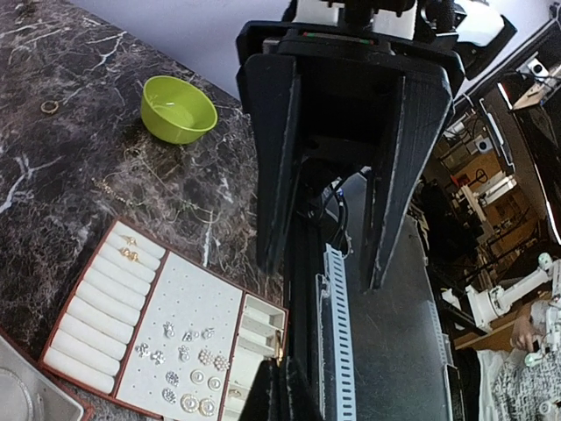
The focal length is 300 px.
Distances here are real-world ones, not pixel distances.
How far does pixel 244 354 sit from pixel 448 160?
196.55 inches

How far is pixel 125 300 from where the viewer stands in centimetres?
22.2

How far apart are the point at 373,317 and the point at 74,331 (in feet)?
1.432

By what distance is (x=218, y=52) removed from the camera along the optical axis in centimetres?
57.9

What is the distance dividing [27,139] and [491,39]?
580 millimetres

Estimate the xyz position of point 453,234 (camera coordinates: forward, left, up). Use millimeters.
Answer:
(3117, -2134, -274)

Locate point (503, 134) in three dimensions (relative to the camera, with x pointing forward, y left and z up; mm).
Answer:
(555, -549, 182)

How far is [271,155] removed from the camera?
0.321 feet

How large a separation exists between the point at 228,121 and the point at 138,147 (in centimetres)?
20.6

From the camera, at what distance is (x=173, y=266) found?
0.890ft

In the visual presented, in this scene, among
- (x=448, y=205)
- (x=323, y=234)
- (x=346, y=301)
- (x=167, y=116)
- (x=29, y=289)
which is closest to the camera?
(x=29, y=289)

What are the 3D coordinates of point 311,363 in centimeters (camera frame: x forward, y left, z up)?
(33.4, -4.7, -18.5)

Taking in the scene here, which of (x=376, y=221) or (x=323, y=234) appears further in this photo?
(x=323, y=234)

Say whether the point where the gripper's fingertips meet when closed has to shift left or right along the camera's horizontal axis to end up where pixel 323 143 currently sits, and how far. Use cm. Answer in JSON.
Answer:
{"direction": "right", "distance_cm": 2.3}

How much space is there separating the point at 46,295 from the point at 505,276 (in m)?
2.950

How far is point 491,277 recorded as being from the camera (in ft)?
10.893

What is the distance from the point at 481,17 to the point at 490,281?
4290 millimetres

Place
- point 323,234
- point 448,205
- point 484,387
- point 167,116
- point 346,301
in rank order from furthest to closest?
point 448,205, point 484,387, point 323,234, point 346,301, point 167,116

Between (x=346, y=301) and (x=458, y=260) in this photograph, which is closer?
(x=346, y=301)

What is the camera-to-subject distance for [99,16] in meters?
0.483

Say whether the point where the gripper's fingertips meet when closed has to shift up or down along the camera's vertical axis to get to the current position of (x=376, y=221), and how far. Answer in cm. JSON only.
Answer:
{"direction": "up", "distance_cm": 5.1}

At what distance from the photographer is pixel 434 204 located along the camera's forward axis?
3296mm

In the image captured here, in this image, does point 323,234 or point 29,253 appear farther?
point 323,234

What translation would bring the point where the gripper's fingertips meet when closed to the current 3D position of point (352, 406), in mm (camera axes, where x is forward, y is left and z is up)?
(235, -102, -200)

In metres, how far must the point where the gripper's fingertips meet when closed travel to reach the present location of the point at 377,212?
0.062

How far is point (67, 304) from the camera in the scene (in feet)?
0.607

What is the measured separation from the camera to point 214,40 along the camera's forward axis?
561 millimetres
